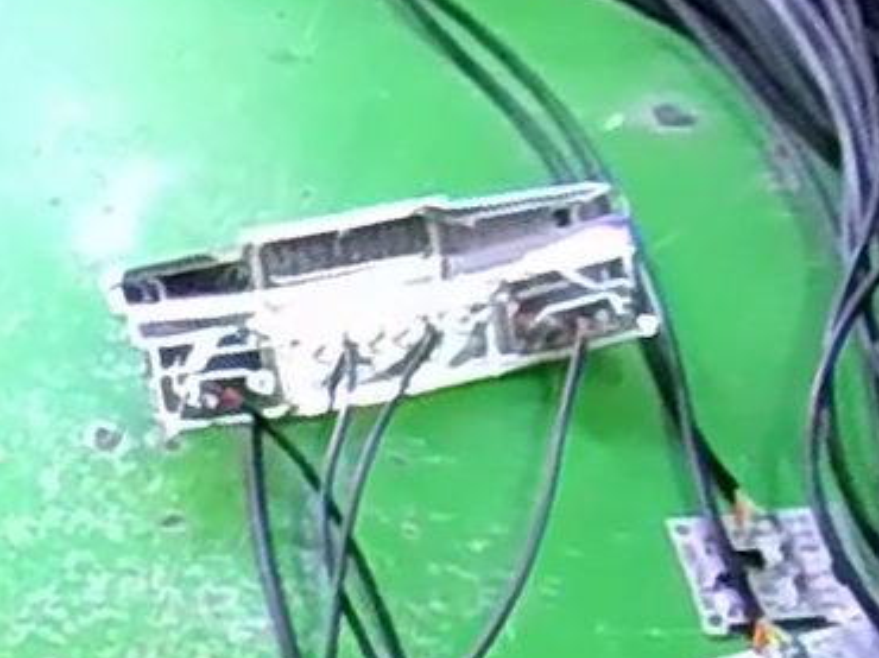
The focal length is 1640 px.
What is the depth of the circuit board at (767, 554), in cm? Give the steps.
Endpoints: (666, 520), (861, 615)
Physical size ≈ 3.8 cm
Size in the image = √((861 - 666)² + (615 - 520)²) = 217 px
Depth = focal length · physical size / size in the image = 1640 · 3.8 / 217 = 28.7 cm
